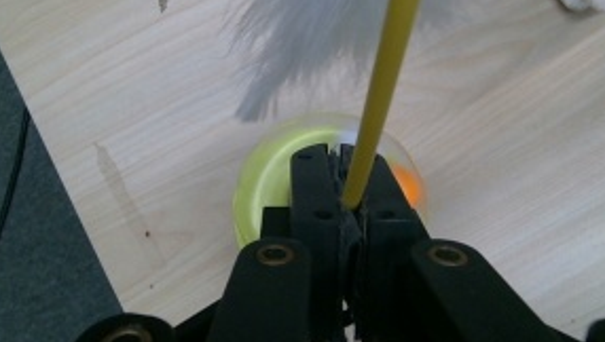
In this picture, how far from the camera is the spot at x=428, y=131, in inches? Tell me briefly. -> Relative to the camera, the spot at x=428, y=131 sits at a depth of 11.1 inches.
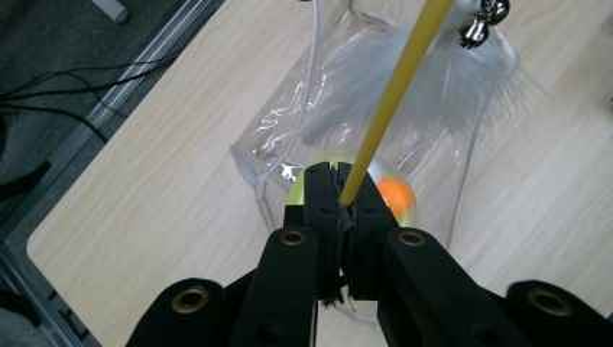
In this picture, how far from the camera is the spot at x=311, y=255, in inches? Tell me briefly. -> Relative to the camera, the spot at x=311, y=255 sits at a depth of 2.7 inches.
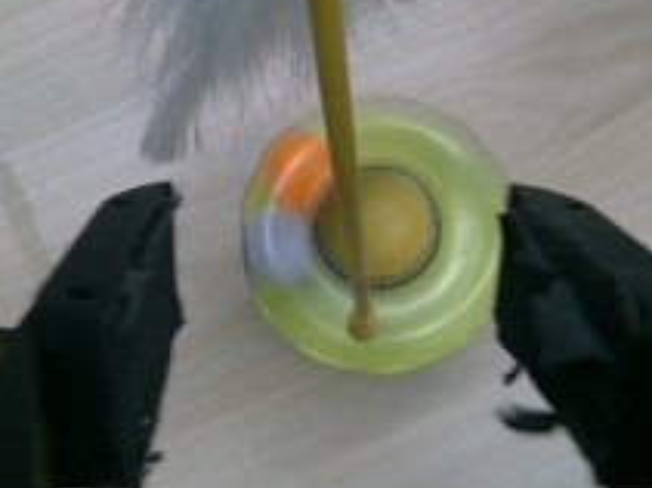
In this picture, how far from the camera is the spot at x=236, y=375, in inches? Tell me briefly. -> Relative to the camera, the spot at x=236, y=375 sits at a depth of 10.1 inches.
